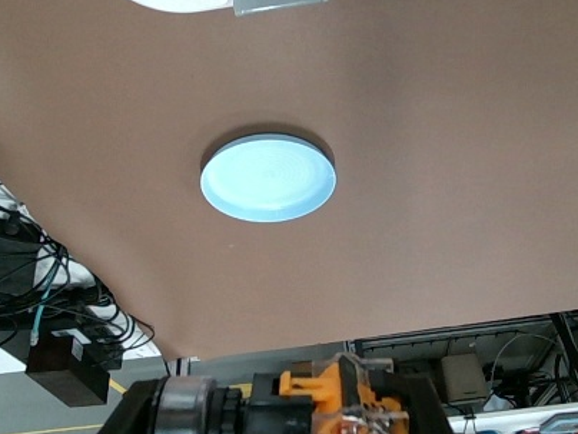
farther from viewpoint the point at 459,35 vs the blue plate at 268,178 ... The blue plate at 268,178
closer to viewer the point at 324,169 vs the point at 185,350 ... The point at 324,169
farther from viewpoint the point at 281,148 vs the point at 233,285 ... The point at 233,285
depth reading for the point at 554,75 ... 650 mm
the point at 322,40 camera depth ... 596 mm
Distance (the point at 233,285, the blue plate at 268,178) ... 348 mm
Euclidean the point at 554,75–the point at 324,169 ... 317 mm
